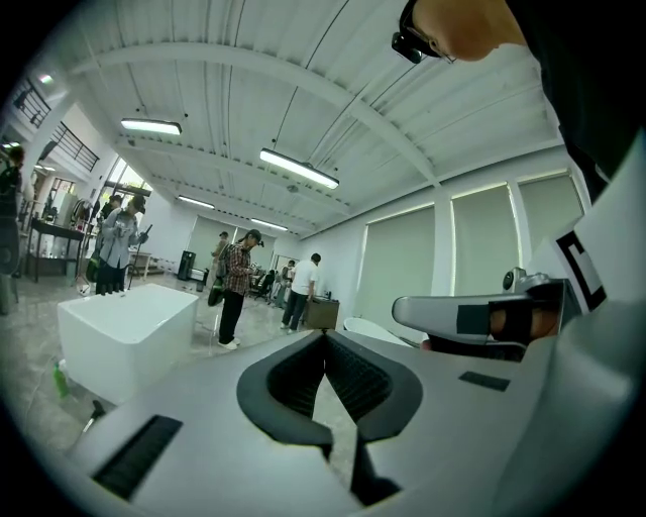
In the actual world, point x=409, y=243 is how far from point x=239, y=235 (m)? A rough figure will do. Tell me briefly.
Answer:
Roughly 4.8 metres.
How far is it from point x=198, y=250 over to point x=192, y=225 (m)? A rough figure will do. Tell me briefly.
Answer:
0.8 metres or so.
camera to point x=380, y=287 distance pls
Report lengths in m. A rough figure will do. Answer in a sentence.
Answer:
The depth is 2.7 metres.
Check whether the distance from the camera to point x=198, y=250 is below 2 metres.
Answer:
No
